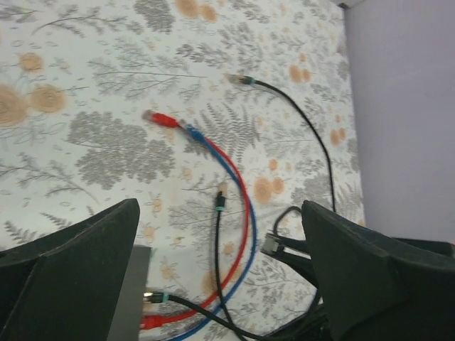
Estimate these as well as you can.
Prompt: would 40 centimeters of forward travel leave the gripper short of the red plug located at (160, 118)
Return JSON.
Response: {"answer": false}

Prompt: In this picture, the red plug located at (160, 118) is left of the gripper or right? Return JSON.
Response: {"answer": "left"}

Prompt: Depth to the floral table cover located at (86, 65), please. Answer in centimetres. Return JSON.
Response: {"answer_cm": 32}

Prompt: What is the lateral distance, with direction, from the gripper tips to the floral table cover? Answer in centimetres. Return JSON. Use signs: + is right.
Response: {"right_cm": -15}

